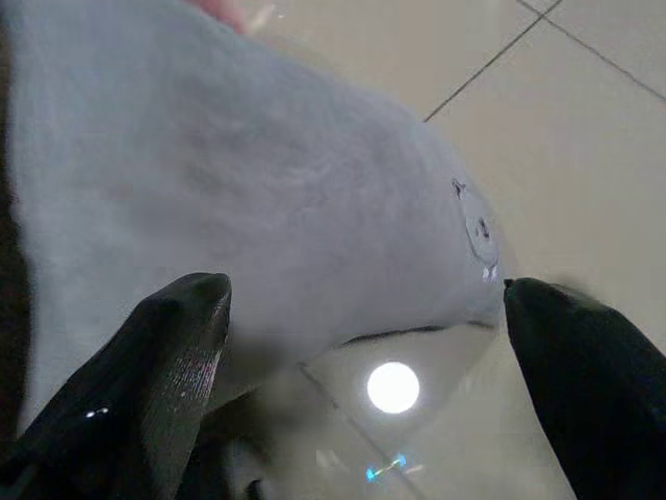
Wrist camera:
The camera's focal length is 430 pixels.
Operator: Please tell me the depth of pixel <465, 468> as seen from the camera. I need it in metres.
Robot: 0.420
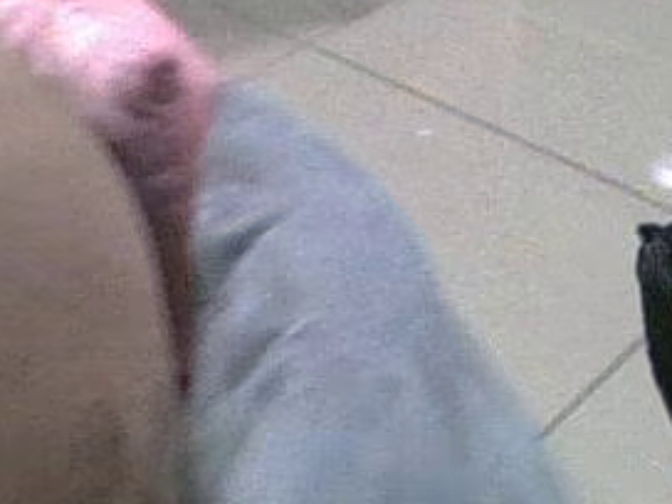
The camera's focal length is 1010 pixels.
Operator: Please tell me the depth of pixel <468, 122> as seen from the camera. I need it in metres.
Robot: 1.039
